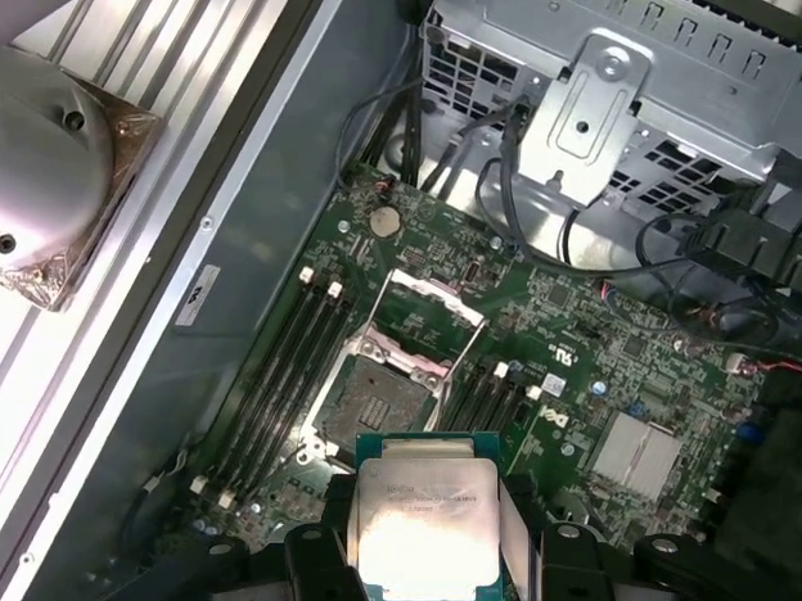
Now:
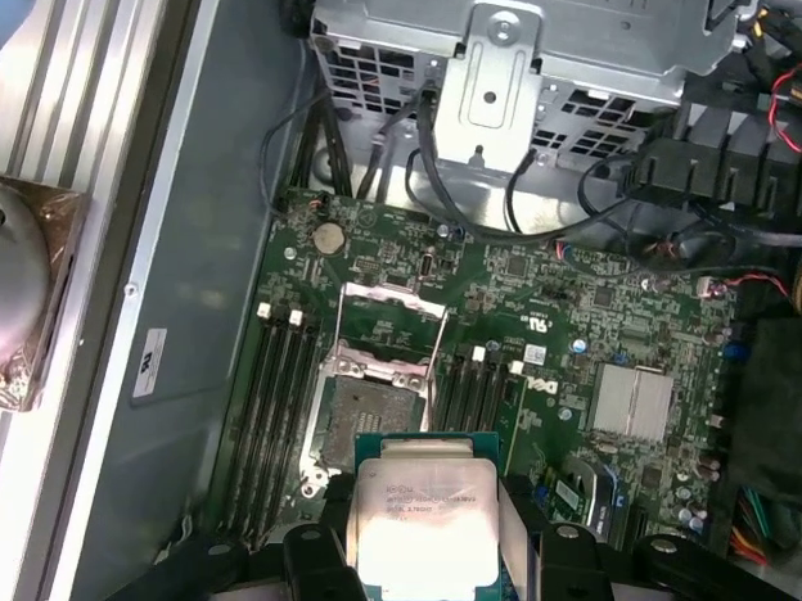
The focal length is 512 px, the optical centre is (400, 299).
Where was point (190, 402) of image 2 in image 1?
[218, 344]
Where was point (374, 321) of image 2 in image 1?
[407, 313]
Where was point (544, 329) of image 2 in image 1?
[568, 362]
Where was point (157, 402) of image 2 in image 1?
[192, 336]
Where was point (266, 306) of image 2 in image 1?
[309, 271]
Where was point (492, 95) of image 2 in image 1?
[585, 126]
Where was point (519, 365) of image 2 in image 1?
[537, 391]
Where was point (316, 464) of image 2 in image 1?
[317, 434]
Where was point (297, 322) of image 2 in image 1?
[335, 294]
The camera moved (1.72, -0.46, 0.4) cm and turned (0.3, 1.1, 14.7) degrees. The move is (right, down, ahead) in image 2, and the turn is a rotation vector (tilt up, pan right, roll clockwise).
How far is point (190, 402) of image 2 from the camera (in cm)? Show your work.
Same point in image 1: (218, 344)
Lens distortion: small
With the camera's turn undone = (218, 344) rotated by (-0.3, -1.1, -14.7) degrees = (225, 393)
Parallax in x = 225 - 190 = 35 px
Pixels from centre = 225 - 400 = -175 px
Depth = (focal length * move right - pixels from centre * move ahead) / parallax = (512 * 1.72 - (-175) * 0.4) / 35 = (880.64 - (-70)) / 35 = 950.64 / 35 = 27.2 cm
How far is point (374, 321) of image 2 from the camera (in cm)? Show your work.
Same point in image 1: (407, 313)
Lens distortion: small
With the camera's turn undone = (407, 313) rotated by (-0.3, -1.1, -14.7) degrees = (401, 315)
Parallax in x = 401 - 374 = 27 px
Pixels from centre = 401 - 400 = 1 px
Depth = (focal length * move right - pixels from centre * move ahead) / parallax = (512 * 1.72 - 1 * 0.4) / 27 = (880.64 - 0.4) / 27 = 880.24 / 27 = 32.6 cm
